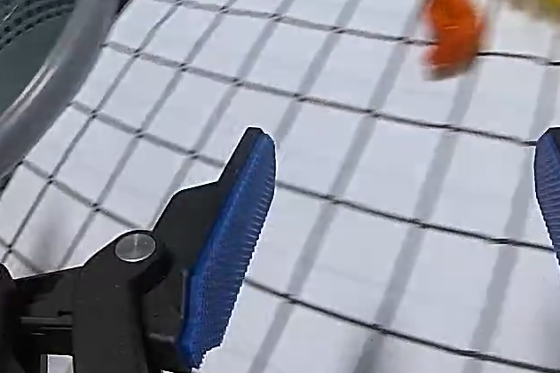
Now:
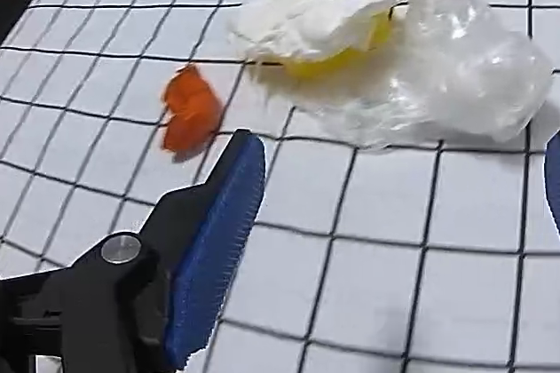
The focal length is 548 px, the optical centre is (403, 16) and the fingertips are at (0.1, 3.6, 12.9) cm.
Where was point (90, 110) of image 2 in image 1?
[309, 20]
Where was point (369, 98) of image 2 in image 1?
out of view
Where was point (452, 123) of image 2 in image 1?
out of view
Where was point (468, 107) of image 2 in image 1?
out of view
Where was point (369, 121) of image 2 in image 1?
out of view
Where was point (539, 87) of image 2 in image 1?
out of view
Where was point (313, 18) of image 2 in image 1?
out of view
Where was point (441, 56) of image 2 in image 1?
out of view
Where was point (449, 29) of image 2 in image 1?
out of view
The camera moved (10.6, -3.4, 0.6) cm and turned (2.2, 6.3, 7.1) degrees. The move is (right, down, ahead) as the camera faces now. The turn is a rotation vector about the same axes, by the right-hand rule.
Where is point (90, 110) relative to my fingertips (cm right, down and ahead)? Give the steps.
In image 1: (309, 20)
Lens distortion: too large to triangulate
Estimated depth ≈ 28.8 cm
Right of the camera ≈ -19.0 cm
Down from the camera ≈ 5.7 cm
Offset = (right, down, depth) - fingertips = (-19.0, 5.7, 28.8) - (0.1, 3.6, 12.9) = (-19.1, 2.1, 15.9) cm
Between the fingers? no
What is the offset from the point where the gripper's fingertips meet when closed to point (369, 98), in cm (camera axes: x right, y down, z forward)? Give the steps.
In image 1: out of view, so can't triangulate
Estimated depth ≈ 25.2 cm
Right of the camera = (x - centre x) * depth / focal length = (369 - 403) * 25.2 / 548 = -1.6 cm
Down from the camera = (y - centre y) * depth / focal length = (98 - 16) * 25.2 / 548 = 3.8 cm
Offset = (right, down, depth) - fingertips = (-1.6, 3.8, 25.2) - (0.1, 3.6, 12.9) = (-1.7, 0.2, 12.3) cm
Between the fingers? no
